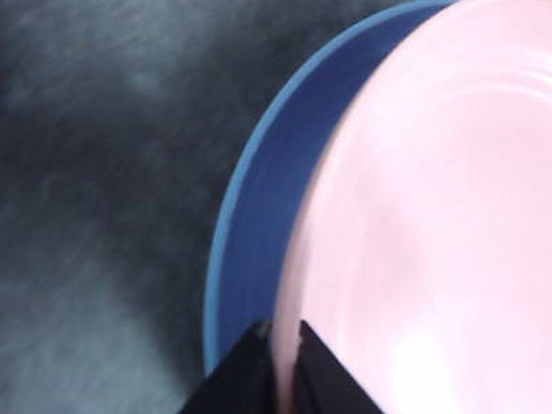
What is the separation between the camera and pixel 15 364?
166 millimetres

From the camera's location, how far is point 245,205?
172 millimetres

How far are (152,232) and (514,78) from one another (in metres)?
0.109

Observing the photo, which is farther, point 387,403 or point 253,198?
point 253,198

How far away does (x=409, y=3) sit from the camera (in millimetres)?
223

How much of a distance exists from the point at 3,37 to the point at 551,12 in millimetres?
147

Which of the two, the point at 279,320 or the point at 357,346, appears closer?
the point at 279,320

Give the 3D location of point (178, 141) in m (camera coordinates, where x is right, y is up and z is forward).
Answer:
(-0.030, 0.020, 0.187)

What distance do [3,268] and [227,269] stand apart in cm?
5.9

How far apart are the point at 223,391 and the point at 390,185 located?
0.062 meters

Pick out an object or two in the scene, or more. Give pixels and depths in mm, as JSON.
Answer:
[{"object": "blue plate", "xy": [256, 207], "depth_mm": 172}]

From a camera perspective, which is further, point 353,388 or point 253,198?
point 253,198

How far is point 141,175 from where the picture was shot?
18.2 cm

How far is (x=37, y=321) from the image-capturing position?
16.8 centimetres

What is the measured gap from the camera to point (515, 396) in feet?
0.502

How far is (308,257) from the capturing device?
0.100m

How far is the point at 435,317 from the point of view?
142 millimetres

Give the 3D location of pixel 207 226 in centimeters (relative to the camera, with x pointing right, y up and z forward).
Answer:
(-2.1, -0.6, 18.9)
